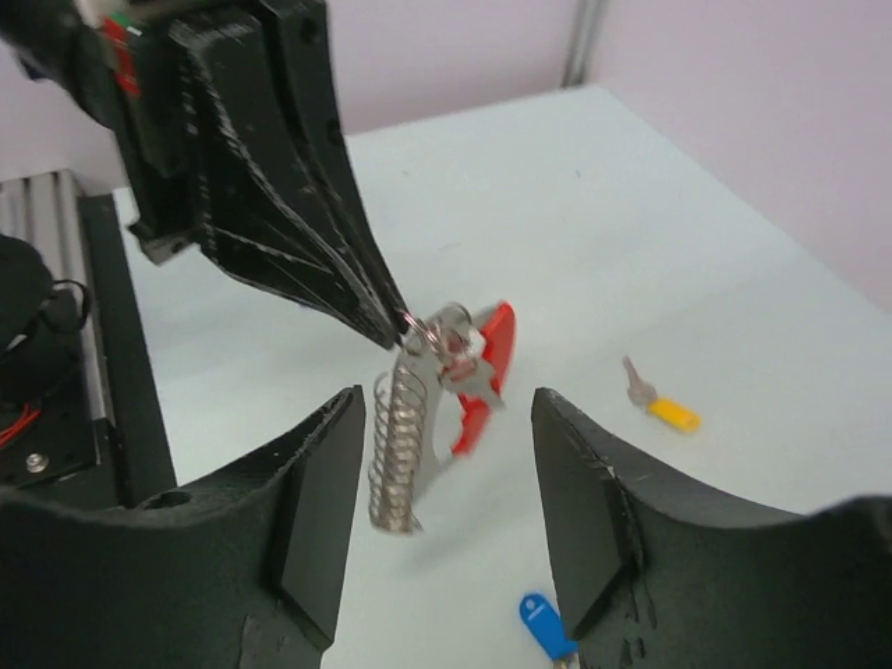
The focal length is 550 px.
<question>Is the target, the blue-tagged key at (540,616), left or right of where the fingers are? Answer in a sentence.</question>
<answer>Pretty sure it's right.</answer>
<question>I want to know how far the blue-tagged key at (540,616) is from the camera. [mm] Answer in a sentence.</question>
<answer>The blue-tagged key at (540,616) sits about 366mm away.</answer>
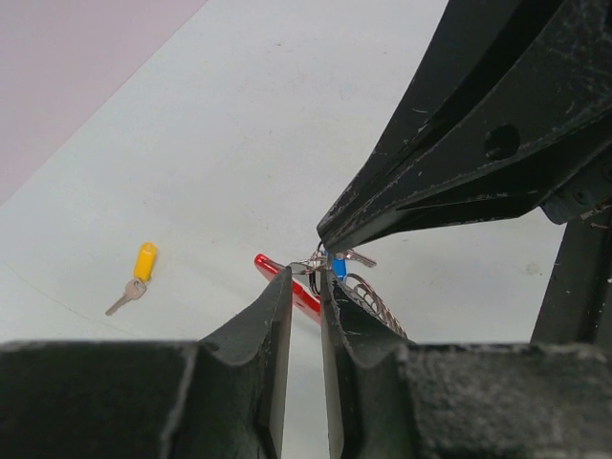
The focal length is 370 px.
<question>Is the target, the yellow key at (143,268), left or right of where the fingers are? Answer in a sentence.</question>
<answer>Pretty sure it's left.</answer>
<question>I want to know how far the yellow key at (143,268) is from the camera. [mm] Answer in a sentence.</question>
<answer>The yellow key at (143,268) sits about 433mm away.</answer>
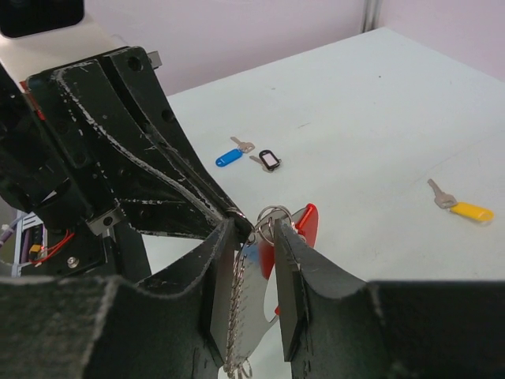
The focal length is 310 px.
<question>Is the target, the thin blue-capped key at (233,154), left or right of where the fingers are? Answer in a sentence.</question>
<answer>Pretty sure it's left.</answer>
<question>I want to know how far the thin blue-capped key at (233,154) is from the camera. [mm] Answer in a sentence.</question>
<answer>The thin blue-capped key at (233,154) sits about 506mm away.</answer>
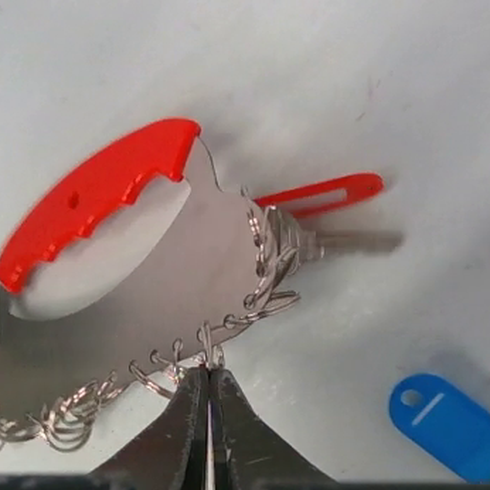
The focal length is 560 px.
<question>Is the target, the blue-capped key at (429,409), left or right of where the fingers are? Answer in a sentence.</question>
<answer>Pretty sure it's right.</answer>
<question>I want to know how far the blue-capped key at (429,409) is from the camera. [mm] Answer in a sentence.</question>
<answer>The blue-capped key at (429,409) sits about 173mm away.</answer>
